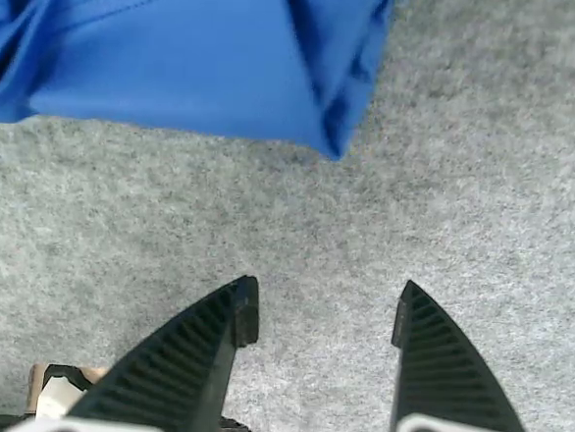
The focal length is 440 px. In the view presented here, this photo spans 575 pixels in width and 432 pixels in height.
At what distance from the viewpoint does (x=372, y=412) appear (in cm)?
25.4

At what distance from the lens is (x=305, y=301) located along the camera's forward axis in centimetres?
21.5

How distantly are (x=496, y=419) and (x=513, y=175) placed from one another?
0.380ft

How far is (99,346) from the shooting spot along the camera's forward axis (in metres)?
0.245

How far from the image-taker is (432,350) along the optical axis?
0.100 m

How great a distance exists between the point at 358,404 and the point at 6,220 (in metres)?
0.205

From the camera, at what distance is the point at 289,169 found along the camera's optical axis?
178 millimetres

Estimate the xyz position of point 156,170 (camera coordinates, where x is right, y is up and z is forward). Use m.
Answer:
(-0.055, 0.019, 0.185)

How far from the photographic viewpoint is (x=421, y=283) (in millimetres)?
201

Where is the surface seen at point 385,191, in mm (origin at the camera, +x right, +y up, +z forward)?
(40, 10, 179)

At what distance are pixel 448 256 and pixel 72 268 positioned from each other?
7.01 inches

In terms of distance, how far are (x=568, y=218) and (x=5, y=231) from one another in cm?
24.8

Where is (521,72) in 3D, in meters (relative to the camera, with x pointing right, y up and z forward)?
(0.080, 0.049, 0.151)

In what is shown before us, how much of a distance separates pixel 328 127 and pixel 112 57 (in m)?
0.079

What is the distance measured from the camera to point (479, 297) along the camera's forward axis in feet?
0.665

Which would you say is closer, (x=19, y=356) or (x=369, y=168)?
(x=369, y=168)

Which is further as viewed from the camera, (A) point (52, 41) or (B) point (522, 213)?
(B) point (522, 213)

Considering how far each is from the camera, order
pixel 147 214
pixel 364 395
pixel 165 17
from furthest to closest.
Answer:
pixel 364 395
pixel 147 214
pixel 165 17

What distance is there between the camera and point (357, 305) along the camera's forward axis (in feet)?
0.697

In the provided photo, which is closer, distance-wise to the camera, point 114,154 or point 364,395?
point 114,154

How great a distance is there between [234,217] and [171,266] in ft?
0.143

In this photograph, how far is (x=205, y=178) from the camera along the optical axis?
0.184 metres

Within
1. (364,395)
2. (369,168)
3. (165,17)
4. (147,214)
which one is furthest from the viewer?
(364,395)
